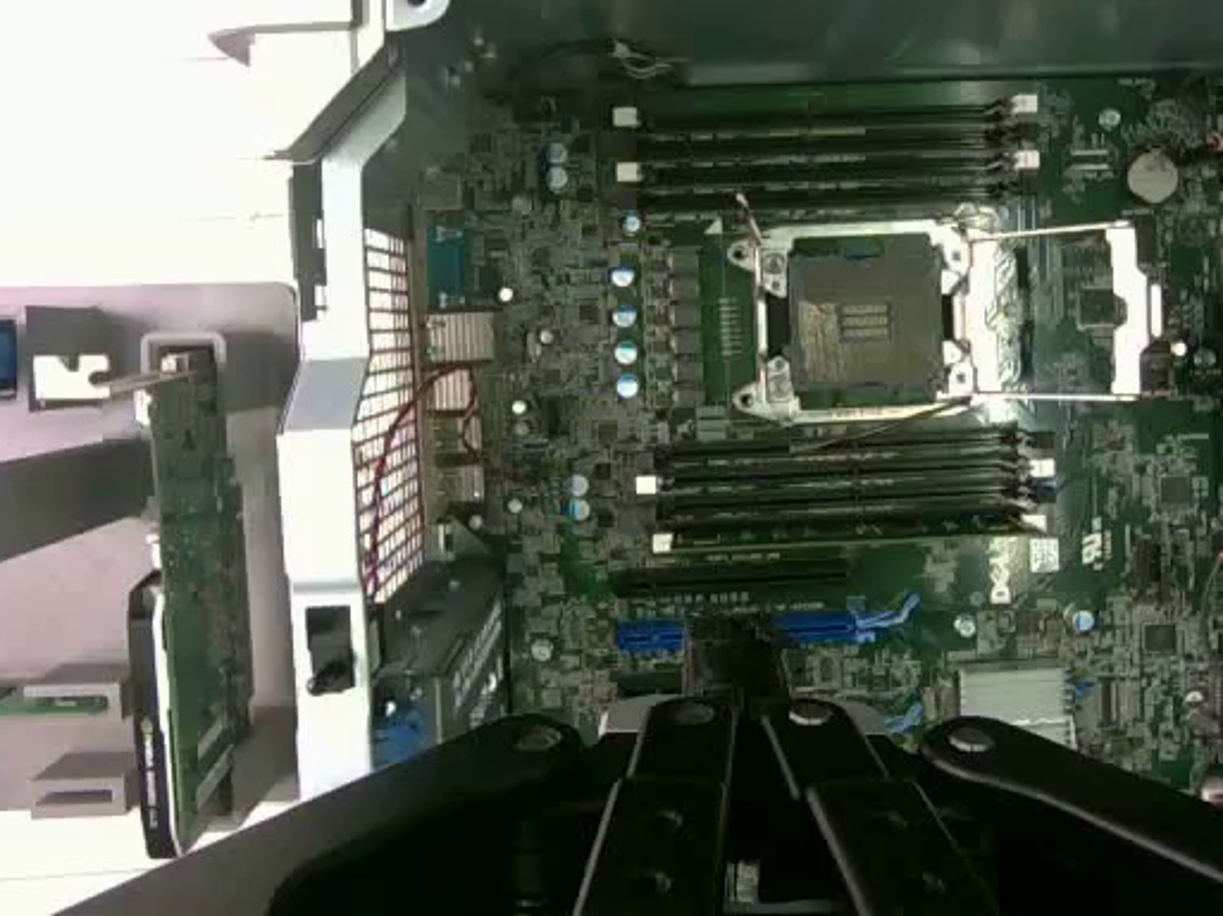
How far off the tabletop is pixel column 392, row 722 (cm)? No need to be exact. It's 13 centimeters up.
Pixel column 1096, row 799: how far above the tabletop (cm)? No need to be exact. Its height is 28 centimeters.
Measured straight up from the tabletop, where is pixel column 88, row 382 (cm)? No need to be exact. Its height is 12 centimeters.
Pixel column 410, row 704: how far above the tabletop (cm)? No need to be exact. It's 12 centimeters up.
